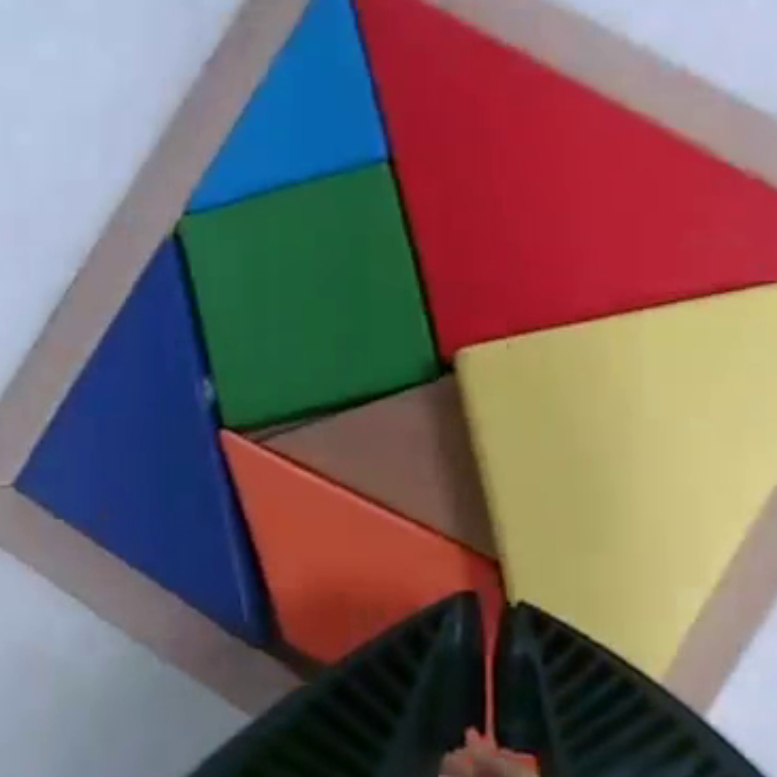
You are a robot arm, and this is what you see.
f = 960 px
How far from the camera would you say the red triangle at (560,209) is in centimeters? Tell me briefly.
15.3 cm.

To pick up the green square at (316,326), how wide is it across in centimeters? Tell me briefly.
3.6 cm or so.

How distant is the dark blue triangle at (126,465) from the green square at (316,326) in centimeters? Tell me briefly.
approx 3.9 cm

how far the yellow triangle at (637,437) from the red triangle at (560,209)
Measure in centimeters. Tell me briefly.
That's roughly 3.9 cm.

